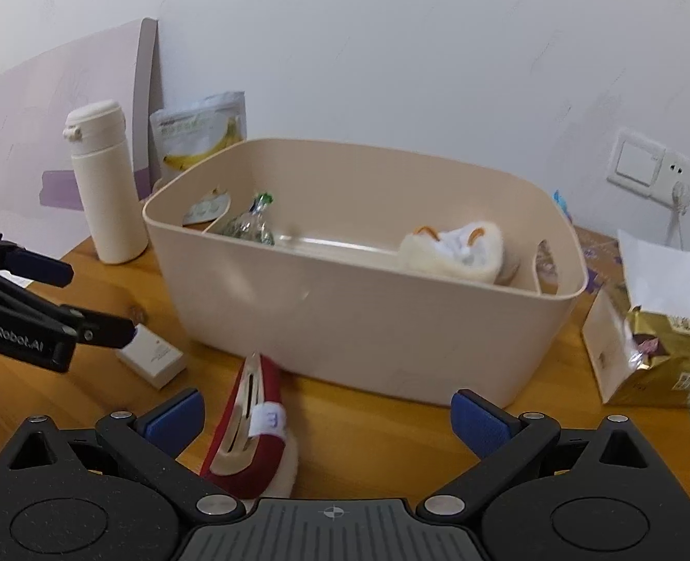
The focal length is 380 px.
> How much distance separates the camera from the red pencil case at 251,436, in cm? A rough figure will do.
19
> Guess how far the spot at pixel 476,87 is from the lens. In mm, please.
488
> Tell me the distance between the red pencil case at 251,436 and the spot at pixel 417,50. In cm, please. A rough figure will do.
53
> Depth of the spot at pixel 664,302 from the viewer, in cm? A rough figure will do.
26
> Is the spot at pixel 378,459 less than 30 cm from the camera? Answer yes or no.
Yes.
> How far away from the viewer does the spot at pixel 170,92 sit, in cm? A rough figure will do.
62
